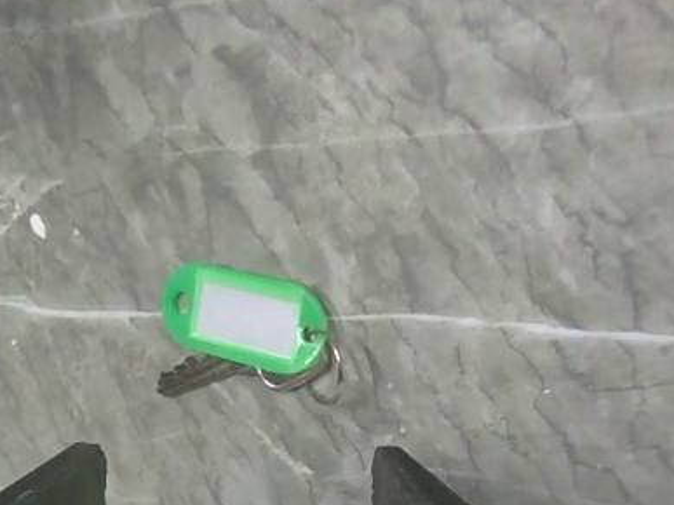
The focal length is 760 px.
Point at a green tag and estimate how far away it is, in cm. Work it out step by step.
Position in the image: (246, 317)
Opposite edges: (236, 360), (254, 273)
Apparent size = √((254 - 236)² + (360 - 273)²) = 89 px
Real size ≈ 2.2 cm
Distance = focal length · real size / apparent size = 760 · 2.2 / 89 = 18.8 cm
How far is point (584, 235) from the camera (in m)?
0.15
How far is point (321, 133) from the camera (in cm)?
17.2
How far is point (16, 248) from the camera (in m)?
0.23
